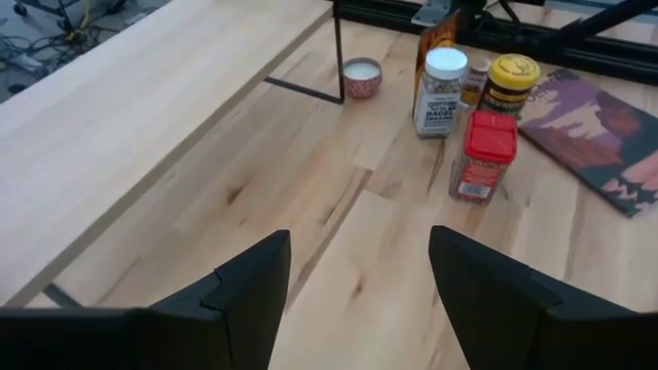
Lateral avoidance of the white-lidded jar at (x=446, y=61): which direction should the gripper move? left
Is the yellow-topped jar at (x=512, y=78) more than 0.78 m distant from the gripper fingertips along a straight line? Write 1 for yes and 0 for no. 0
